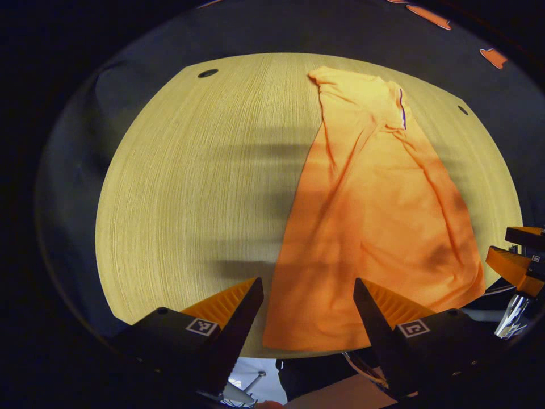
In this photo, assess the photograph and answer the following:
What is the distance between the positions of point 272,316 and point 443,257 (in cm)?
26.3

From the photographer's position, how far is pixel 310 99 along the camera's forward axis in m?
0.280

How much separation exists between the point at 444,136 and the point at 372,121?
204 millimetres

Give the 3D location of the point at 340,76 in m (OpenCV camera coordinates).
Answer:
(0.132, -0.334, 0.292)

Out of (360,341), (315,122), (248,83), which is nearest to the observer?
(360,341)

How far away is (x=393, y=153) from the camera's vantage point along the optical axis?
0.229 meters

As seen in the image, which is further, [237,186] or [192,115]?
[192,115]

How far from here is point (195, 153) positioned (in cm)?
25.4

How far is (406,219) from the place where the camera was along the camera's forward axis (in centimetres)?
19.6

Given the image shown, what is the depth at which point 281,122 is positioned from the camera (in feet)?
0.865

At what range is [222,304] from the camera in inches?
4.10

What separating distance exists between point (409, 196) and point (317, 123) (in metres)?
0.193

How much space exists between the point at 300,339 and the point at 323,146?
0.981 ft

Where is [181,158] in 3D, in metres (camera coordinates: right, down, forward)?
(-0.147, -0.080, 0.253)

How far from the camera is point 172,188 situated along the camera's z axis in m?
0.238

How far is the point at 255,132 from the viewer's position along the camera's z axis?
10.22 inches

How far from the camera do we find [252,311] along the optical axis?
11.9 centimetres

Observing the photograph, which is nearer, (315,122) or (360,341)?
(360,341)

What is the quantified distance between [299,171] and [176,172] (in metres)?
0.183

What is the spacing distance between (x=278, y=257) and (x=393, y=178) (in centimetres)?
20.2

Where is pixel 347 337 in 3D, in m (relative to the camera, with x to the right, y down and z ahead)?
(0.082, 0.192, 0.155)

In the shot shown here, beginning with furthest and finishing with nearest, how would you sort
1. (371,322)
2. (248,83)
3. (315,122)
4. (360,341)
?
1. (248,83)
2. (315,122)
3. (360,341)
4. (371,322)
